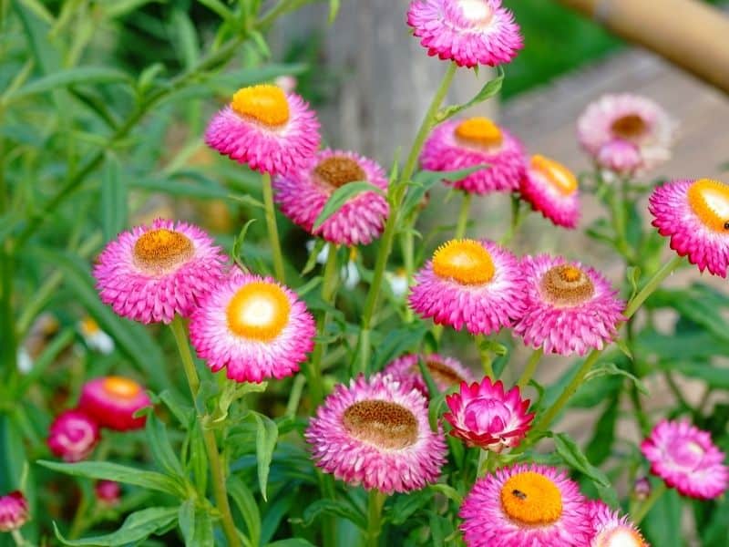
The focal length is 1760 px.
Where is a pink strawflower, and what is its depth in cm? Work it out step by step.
Pixel: (376, 436)
Edge pixels: (316, 412), (444, 461)
Size in the image = √((444 − 316)² + (461 − 412)²) = 137 px
Actual size ≈ 4.2 cm
Depth = focal length × actual size / size in the image = 1760 × 4.2 / 137 = 54.0 cm
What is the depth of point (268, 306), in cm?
51.9
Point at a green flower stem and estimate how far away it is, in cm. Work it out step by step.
Pixel: (394, 219)
Edge pixels: (353, 372), (451, 63)
Size in the image = √((451 − 353)² + (372 − 63)²) = 324 px
Actual size ≈ 10.5 cm
Depth = focal length × actual size / size in the image = 1760 × 10.5 / 324 = 57.0 cm
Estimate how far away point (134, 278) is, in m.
0.524
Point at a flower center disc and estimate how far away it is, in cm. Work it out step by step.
Pixel: (381, 424)
Edge pixels: (343, 415), (416, 432)
Size in the image = √((416 − 343)² + (432 − 415)²) = 75 px
Actual size ≈ 2.3 cm
Depth = focal length × actual size / size in the image = 1760 × 2.3 / 75 = 54.0 cm
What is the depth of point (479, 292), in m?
0.537
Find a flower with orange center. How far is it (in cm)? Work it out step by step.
Pixel: (252, 329)
Edge pixels: (190, 320), (313, 337)
Size in the image = √((313 − 190)² + (337 − 320)²) = 124 px
Actual size ≈ 3.6 cm
Depth = focal length × actual size / size in the image = 1760 × 3.6 / 124 = 51.1 cm
